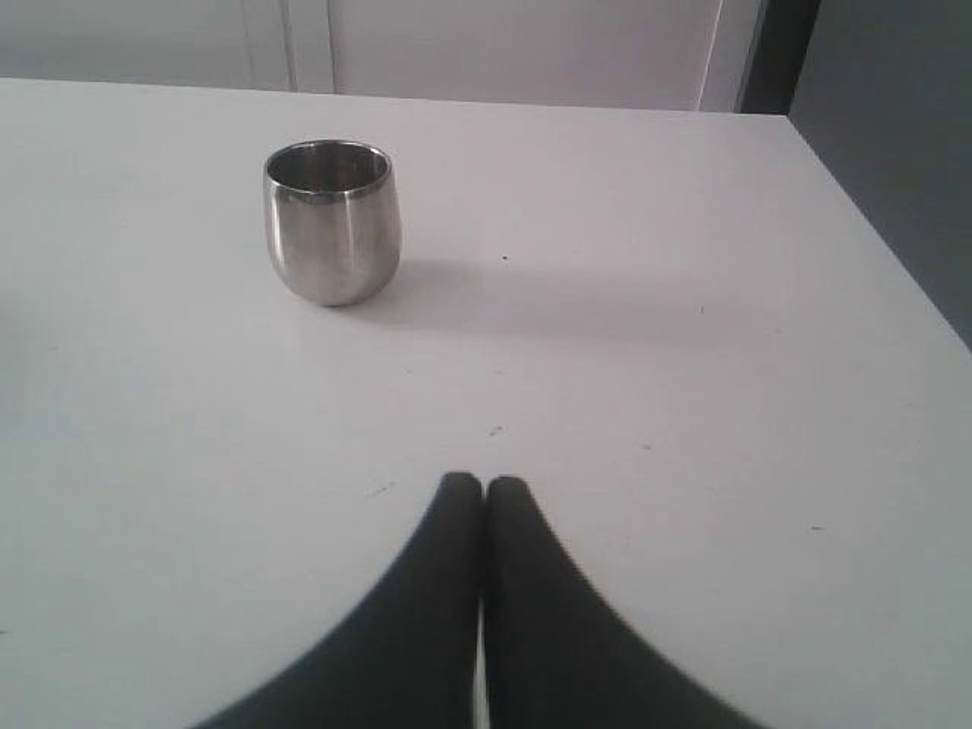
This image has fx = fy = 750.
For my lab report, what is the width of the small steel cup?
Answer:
2.8 inches
